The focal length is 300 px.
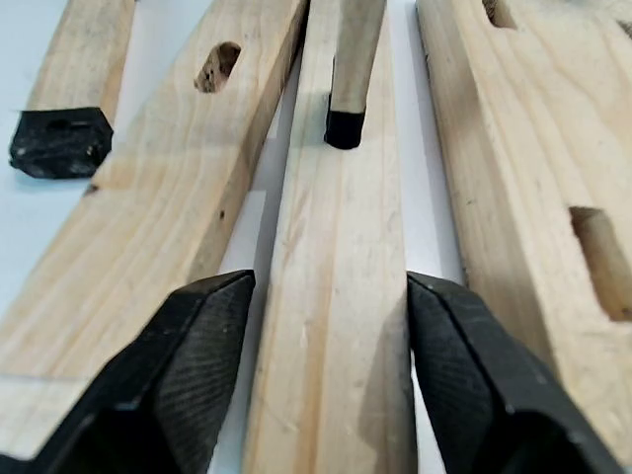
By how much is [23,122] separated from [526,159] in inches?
7.19

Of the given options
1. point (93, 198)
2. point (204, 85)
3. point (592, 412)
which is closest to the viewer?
point (592, 412)

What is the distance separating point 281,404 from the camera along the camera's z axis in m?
0.075

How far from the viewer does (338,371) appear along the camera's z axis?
7.9 cm

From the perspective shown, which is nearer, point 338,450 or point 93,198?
point 338,450

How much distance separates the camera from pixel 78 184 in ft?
0.390

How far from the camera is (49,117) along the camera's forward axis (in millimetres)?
112

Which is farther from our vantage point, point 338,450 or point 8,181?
point 8,181

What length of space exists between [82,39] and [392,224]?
158mm

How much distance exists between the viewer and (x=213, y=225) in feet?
0.320

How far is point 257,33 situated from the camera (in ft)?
0.453

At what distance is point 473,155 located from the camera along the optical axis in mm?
115

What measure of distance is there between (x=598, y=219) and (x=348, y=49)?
0.094 m

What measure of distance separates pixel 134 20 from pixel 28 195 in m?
0.110

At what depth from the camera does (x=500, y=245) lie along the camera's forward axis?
0.317 ft

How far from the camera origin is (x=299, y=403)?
2.96 inches

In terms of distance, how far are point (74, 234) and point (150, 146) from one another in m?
0.039

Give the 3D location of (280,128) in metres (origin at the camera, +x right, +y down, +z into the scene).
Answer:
(-0.019, -0.060, 0.141)

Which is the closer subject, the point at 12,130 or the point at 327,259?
the point at 327,259

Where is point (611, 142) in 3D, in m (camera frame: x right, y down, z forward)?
(0.110, -0.043, 0.112)

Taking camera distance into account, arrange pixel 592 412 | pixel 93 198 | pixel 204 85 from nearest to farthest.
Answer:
pixel 592 412, pixel 93 198, pixel 204 85

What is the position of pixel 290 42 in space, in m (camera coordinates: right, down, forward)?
(-0.015, -0.106, 0.148)

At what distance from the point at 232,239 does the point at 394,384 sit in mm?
78
